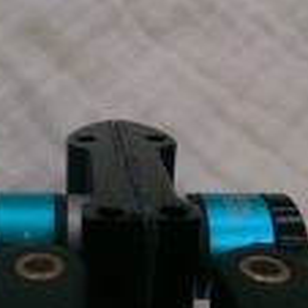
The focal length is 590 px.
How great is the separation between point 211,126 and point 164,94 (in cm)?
1.4

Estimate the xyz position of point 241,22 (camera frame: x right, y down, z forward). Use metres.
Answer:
(0.023, -0.036, 0.167)

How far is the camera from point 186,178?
0.122 m

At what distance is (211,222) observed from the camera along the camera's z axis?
0.084 metres

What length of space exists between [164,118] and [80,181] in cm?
4.9

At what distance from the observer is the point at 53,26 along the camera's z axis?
0.465ft

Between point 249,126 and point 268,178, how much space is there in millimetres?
15

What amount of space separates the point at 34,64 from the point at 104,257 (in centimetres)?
7.1

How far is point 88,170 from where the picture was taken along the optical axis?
94 mm

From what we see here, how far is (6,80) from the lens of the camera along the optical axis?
13.1cm

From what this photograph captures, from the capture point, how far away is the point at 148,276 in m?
0.079

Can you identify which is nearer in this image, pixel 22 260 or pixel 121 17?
pixel 22 260

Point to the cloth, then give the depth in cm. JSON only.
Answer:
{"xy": [295, 22], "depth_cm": 17.3}

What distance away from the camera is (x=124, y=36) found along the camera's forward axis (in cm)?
15.2

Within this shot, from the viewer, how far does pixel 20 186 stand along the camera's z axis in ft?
0.352

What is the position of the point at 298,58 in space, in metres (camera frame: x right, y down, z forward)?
(0.038, -0.026, 0.165)
